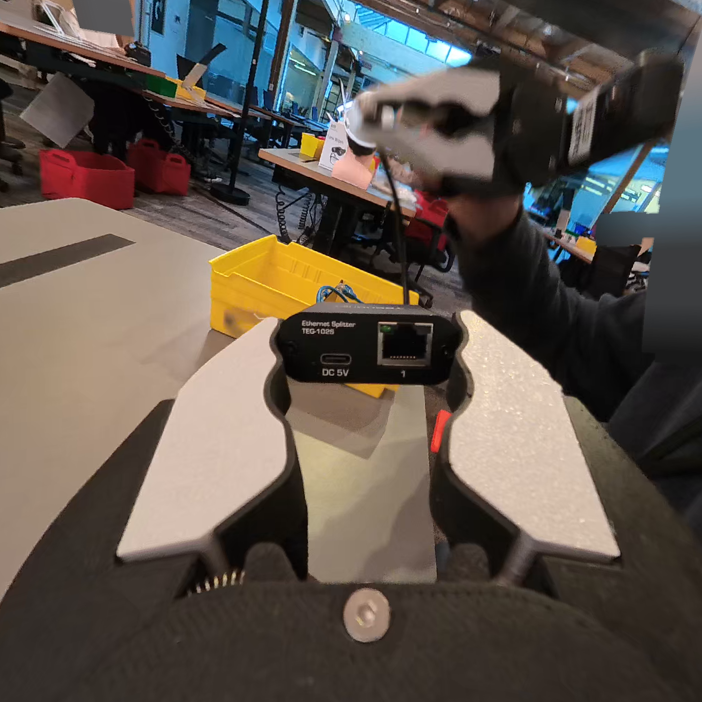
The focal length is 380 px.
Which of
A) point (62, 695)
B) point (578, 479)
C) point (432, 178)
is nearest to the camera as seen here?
point (62, 695)

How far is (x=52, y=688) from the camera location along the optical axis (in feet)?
0.158

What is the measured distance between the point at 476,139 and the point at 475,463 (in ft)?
0.865

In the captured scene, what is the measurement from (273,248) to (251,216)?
322.0 cm

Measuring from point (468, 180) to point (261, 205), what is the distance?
412.9cm

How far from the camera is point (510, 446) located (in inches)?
2.98

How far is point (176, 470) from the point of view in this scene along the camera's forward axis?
0.074m

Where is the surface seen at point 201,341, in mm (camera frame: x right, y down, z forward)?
(-202, -13, 535)

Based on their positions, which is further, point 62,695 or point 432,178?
point 432,178

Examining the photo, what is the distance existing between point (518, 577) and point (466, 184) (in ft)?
0.869

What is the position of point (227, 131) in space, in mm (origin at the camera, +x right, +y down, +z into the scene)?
(-1284, -2313, 4094)

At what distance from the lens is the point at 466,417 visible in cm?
8.3

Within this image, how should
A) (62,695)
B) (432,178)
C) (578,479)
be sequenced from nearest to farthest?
(62,695)
(578,479)
(432,178)

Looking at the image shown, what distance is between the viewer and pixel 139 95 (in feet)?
9.362

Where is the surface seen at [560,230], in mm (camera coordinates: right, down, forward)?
(2346, -1348, 4162)

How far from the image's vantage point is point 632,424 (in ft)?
1.057

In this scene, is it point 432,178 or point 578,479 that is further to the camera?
point 432,178

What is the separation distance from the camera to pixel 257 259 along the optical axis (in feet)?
2.122

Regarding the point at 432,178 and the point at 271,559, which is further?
the point at 432,178

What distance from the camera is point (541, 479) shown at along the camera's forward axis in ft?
0.227

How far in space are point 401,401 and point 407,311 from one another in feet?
1.518

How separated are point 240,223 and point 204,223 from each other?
380mm

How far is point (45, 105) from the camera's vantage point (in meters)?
2.879
